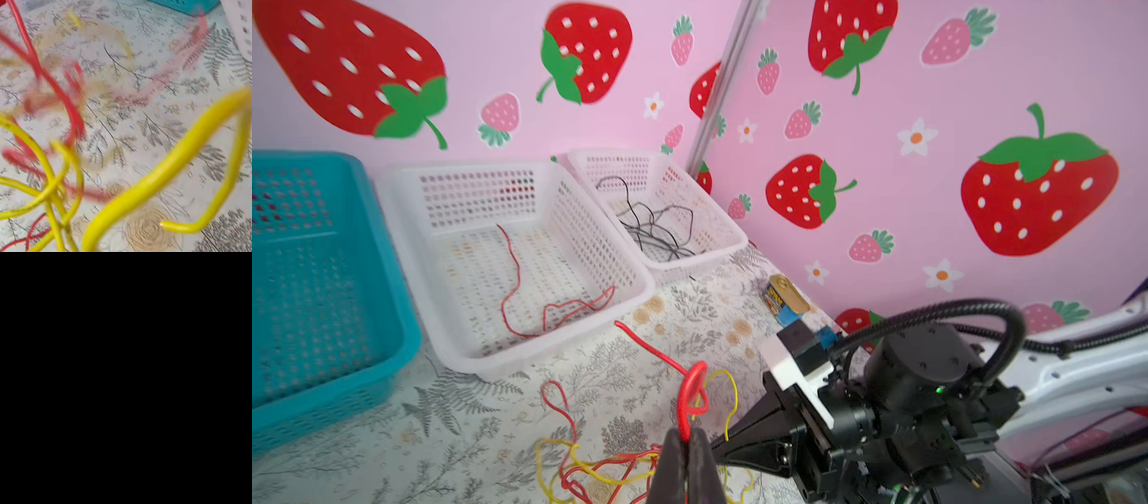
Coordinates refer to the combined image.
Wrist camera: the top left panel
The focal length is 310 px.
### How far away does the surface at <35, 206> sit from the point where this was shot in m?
0.270

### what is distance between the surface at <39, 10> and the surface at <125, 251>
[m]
0.420

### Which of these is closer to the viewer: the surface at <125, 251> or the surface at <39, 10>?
surface at <125, 251>

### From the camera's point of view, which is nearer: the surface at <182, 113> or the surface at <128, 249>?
surface at <128, 249>

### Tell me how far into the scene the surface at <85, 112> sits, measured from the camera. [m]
0.341

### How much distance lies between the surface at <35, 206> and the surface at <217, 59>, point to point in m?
0.230

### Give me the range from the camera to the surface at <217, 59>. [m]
0.341

